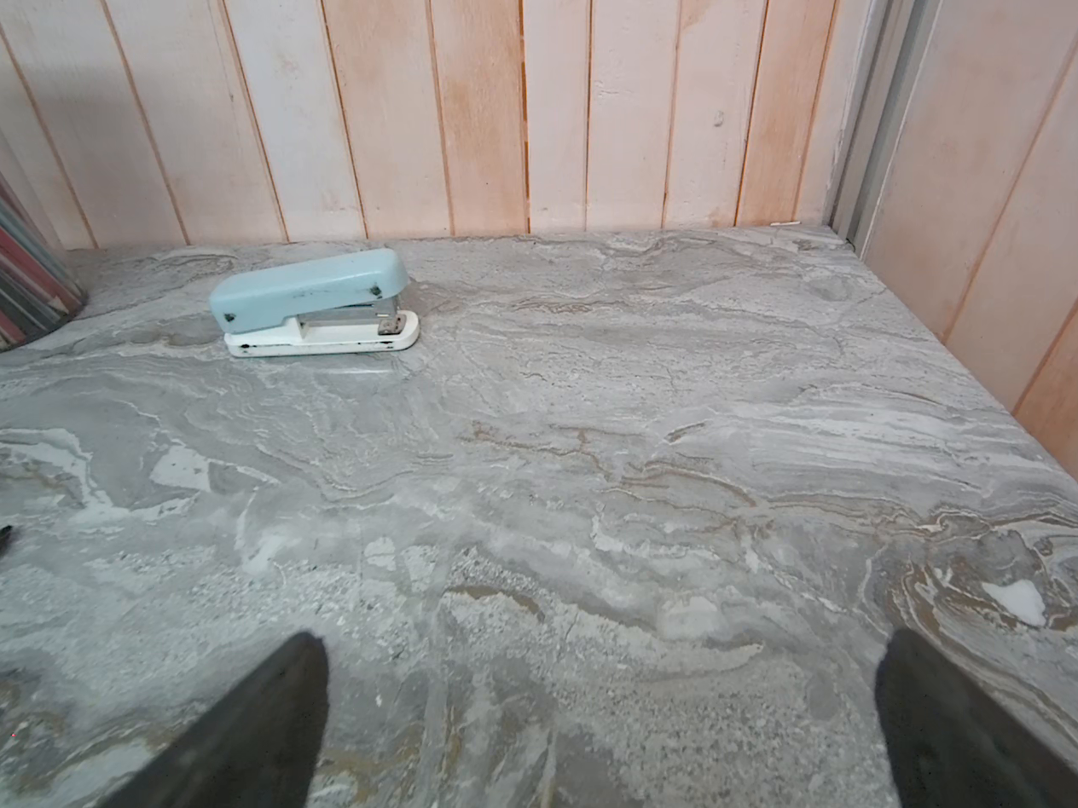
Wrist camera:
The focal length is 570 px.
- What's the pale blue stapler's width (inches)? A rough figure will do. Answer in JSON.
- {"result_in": 2}
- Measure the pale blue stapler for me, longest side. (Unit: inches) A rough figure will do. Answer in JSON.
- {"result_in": 4}
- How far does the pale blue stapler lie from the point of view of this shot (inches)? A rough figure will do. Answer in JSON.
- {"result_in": 12}
